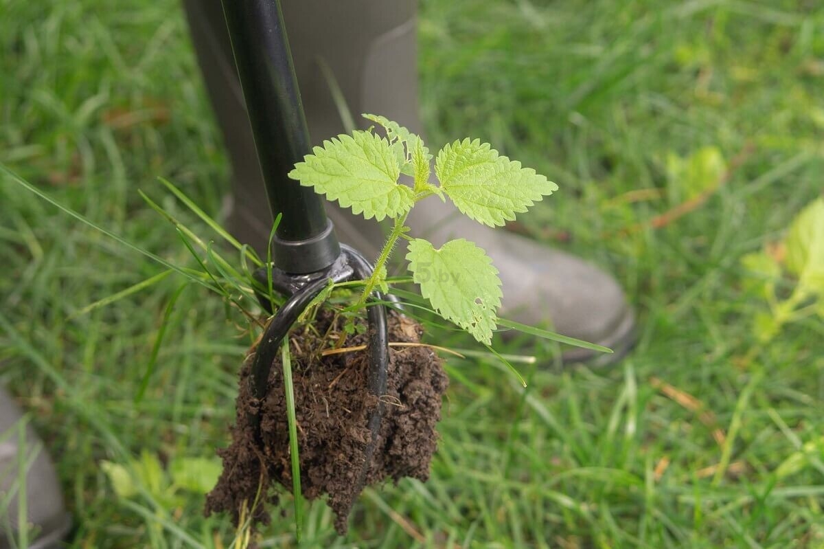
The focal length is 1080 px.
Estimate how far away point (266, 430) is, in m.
0.615
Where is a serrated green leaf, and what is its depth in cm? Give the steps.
Location: (357, 176)
Opposite edges: (305, 156), (413, 197)
Span in the image = sqrt((413 - 305)^2 + (197 - 156)^2) = 116 px
True span ≈ 5.8 cm
Depth = focal length * true span / span in the image = 1080 * 5.8 / 116 = 54.0 cm
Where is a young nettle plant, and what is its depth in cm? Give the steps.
Location: (393, 198)
Opposite edges: (331, 139), (499, 280)
Span in the image = sqrt((499 - 331)^2 + (280 - 139)^2) = 219 px
True span ≈ 11.3 cm
Depth = focal length * true span / span in the image = 1080 * 11.3 / 219 = 55.7 cm
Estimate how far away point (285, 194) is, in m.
0.587
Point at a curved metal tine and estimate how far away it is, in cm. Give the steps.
Location: (375, 359)
Opposite edges: (355, 250), (362, 487)
Span in the image = sqrt((362 - 355)^2 + (487 - 250)^2) = 237 px
True span ≈ 13.0 cm
Depth = focal length * true span / span in the image = 1080 * 13.0 / 237 = 59.2 cm
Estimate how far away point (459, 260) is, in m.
0.547
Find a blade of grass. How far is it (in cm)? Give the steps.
Location: (293, 440)
Opposite edges: (287, 338), (298, 543)
Span in the image = sqrt((298 - 287)^2 + (543 - 338)^2) = 205 px
True span ≈ 11.2 cm
Depth = focal length * true span / span in the image = 1080 * 11.2 / 205 = 59.0 cm
